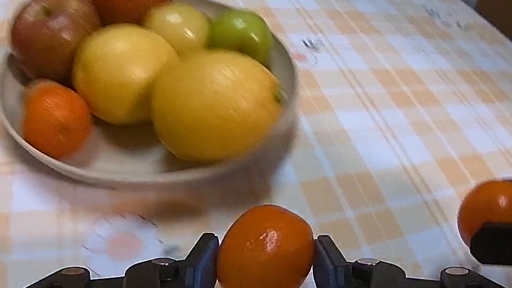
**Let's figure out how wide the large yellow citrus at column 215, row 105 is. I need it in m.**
I'd put it at 0.060 metres.

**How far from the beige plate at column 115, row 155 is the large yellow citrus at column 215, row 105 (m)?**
About 0.076 metres, straight-line.

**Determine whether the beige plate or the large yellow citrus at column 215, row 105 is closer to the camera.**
the large yellow citrus

